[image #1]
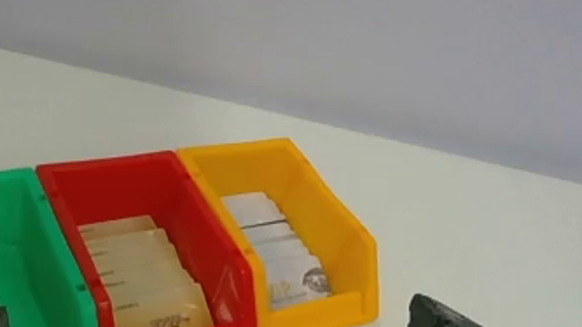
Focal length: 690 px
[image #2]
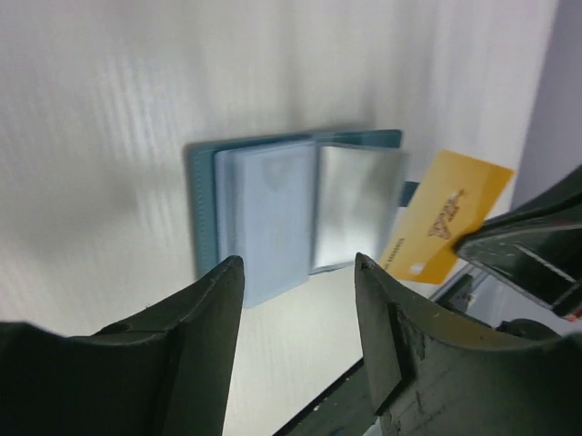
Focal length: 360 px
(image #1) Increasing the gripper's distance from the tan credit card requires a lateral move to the right.
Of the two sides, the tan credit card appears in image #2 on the right.
